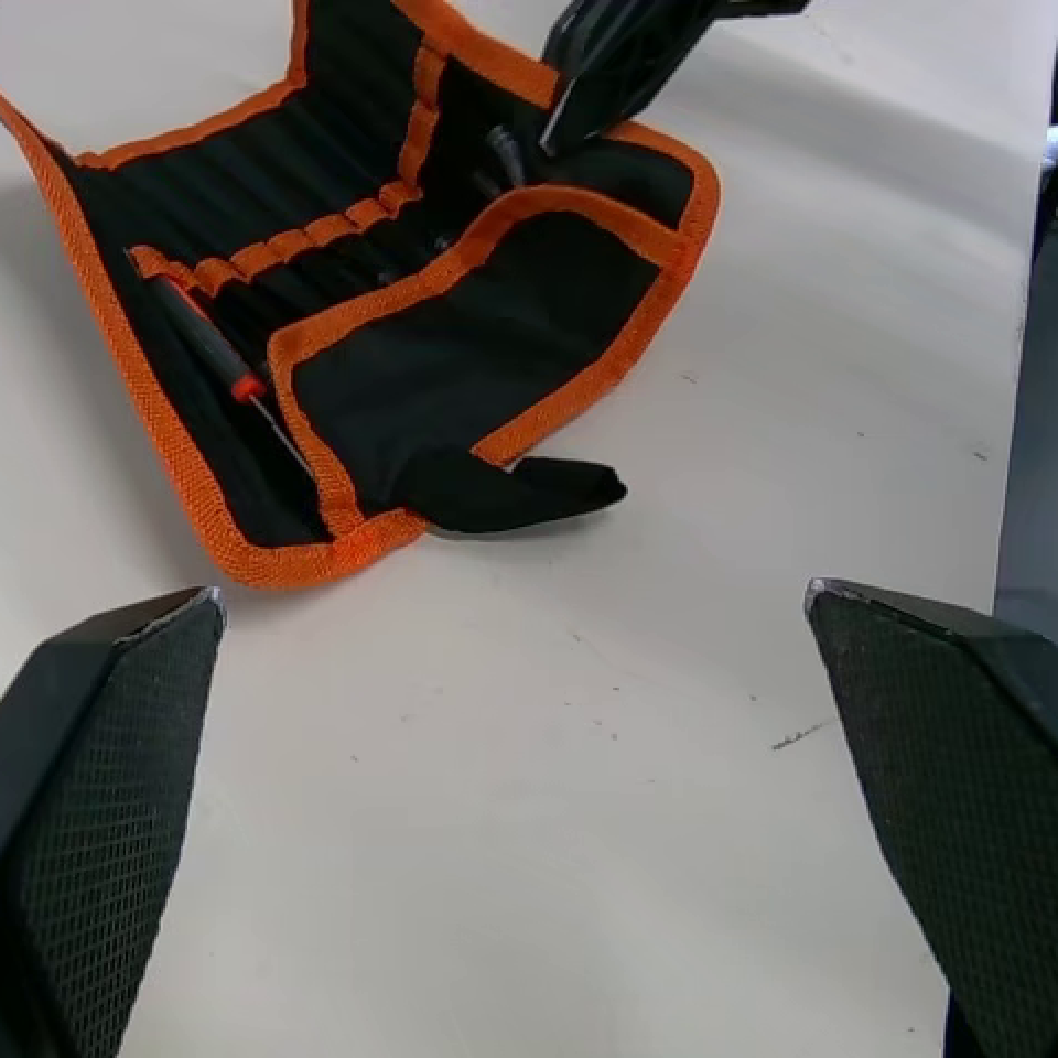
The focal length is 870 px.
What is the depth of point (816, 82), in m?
0.403
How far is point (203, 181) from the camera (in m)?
0.270
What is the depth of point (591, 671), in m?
0.205
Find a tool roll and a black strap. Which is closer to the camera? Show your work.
Tool roll: at (435, 287), depth ≈ 26.0 cm
Black strap: at (450, 486), depth ≈ 21.8 cm
Depths: 21.8 < 26.0
Closer: black strap
